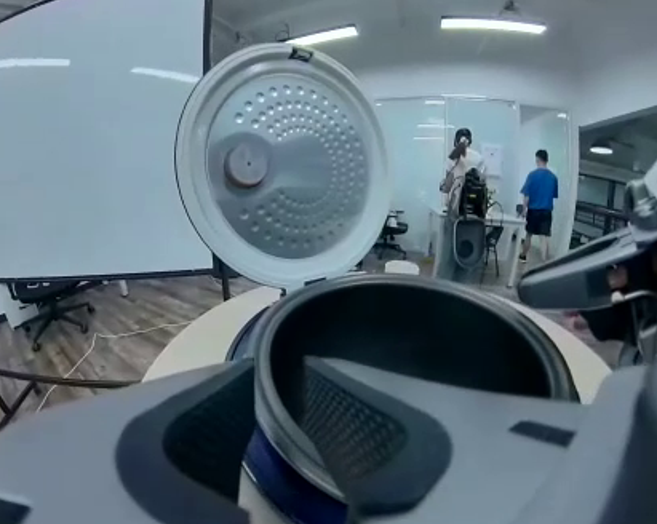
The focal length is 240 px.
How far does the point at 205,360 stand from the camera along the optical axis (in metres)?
0.42

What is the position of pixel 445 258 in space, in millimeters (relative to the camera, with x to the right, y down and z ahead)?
(1264, -31, 2586)

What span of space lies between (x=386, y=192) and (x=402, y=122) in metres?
3.83

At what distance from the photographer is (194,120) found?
162mm

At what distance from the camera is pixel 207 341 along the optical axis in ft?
1.57

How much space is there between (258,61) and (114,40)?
23.47 inches

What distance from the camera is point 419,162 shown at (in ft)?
11.45

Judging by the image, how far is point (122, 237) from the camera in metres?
0.49

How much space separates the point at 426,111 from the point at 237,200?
405.6cm

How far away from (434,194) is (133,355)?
4069 mm

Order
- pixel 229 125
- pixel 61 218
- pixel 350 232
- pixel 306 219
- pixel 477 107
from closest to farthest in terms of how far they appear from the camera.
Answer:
pixel 229 125
pixel 306 219
pixel 350 232
pixel 61 218
pixel 477 107

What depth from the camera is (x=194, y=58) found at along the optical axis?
0.42 metres

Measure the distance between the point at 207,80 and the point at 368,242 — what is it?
25.6 centimetres

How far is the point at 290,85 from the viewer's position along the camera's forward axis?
0.22m

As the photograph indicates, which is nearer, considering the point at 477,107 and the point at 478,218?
the point at 478,218

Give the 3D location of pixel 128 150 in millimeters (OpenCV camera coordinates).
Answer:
(-486, -277, 428)

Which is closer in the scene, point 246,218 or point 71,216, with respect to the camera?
point 246,218

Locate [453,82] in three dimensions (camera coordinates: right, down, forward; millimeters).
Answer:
(1989, -2584, 2977)

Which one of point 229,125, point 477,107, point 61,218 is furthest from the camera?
point 477,107

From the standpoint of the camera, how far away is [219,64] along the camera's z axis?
0.16 metres

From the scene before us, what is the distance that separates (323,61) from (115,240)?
64.6 centimetres

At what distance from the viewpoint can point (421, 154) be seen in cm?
344.8
